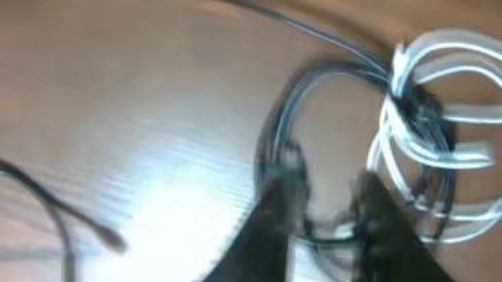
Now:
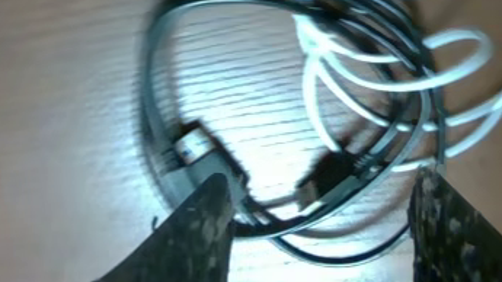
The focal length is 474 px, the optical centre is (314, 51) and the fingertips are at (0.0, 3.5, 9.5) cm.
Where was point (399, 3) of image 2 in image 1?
[447, 123]
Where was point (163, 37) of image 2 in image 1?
[305, 87]
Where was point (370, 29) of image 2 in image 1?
[426, 129]
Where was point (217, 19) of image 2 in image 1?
[340, 89]
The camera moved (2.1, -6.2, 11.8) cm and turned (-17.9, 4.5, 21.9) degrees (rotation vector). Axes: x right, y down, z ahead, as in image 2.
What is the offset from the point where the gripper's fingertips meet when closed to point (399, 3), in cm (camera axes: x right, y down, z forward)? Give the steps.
In image 1: (447, 123)
Lens distortion: small
With the camera's turn undone = (447, 123) rotated by (17.9, -4.5, -21.9) degrees = (399, -71)
Disparity in y = -71 - 3 = -74 px
Pixels from centre = -71 - 51 = -122 px
Depth = (focal length * move down - pixels from centre * move ahead) / disparity = (474 * (-6.2) - (-122) * 11.8) / (-74) = (-2938.8 - (-1439.6)) / (-74) = -1499.2 / (-74) = 20.3 cm
Right of the camera = (x - centre x) * depth / focal length = (399 - 314) * 20.3 / 474 = 3.6 cm
Down from the camera = (y - centre y) * depth / focal length = (3 - 51) * 20.3 / 474 = -2.1 cm
From the fingertips = (right, down, depth) - fingertips = (3.6, -2.1, 20.3) - (0.0, 3.5, 9.5) = (3.6, -5.6, 10.8) cm
Between the fingers? no
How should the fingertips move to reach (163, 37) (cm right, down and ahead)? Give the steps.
In image 1: (305, 87)
Lens distortion: small
With the camera's turn undone = (305, 87) rotated by (17.9, -4.5, -21.9) degrees = (253, -52)
Disparity in x = 253 - 163 = 90 px
Pixels from centre = 253 - 314 = -61 px
Depth = (focal length * move right - pixels from centre * move ahead) / disparity = (474 * 2.1 - (-61) * 11.8) / 90 = (995.4 - (-719.8)) / 90 = 1715.2 / 90 = 19.1 cm
Right of the camera = (x - centre x) * depth / focal length = (163 - 314) * 19.1 / 474 = -6.1 cm
Down from the camera = (y - centre y) * depth / focal length = (37 - 51) * 19.1 / 474 = -0.6 cm
From the fingertips = (right, down, depth) - fingertips = (-6.1, -0.6, 19.1) - (0.0, 3.5, 9.5) = (-6.1, -4.1, 9.6) cm
Between the fingers? no
